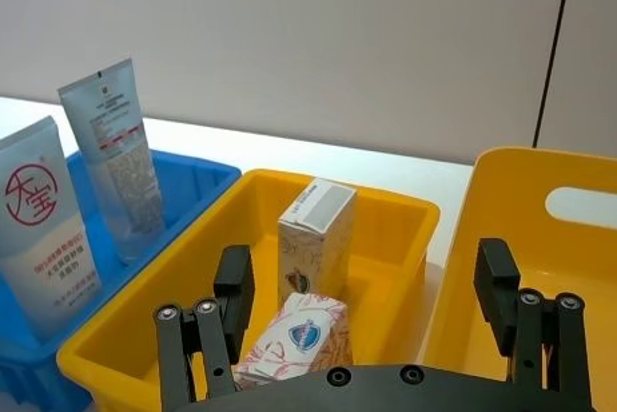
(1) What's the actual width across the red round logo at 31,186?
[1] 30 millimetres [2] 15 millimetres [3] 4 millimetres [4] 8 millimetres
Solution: [1]
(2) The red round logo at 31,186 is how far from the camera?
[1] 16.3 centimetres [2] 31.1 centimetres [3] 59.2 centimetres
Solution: [2]
